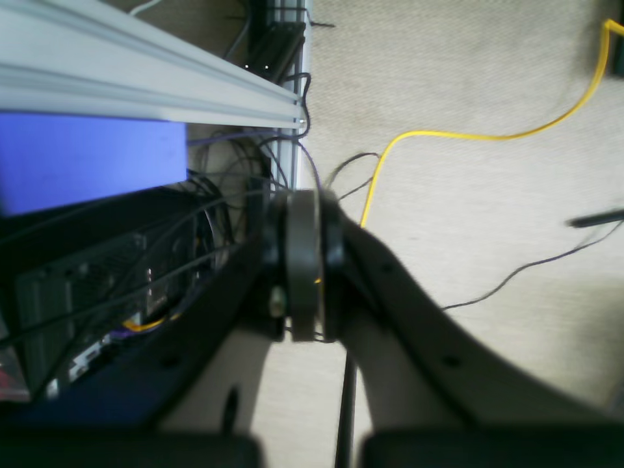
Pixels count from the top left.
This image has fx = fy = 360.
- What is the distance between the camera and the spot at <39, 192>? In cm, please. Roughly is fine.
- About 15 centimeters
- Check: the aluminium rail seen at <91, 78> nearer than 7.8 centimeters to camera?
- No
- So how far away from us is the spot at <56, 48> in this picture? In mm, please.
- About 168 millimeters
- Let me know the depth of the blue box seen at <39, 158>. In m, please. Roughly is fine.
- About 0.15 meters
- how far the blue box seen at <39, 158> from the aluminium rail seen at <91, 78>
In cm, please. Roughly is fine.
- About 7 centimeters
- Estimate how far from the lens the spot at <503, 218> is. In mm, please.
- About 705 millimeters
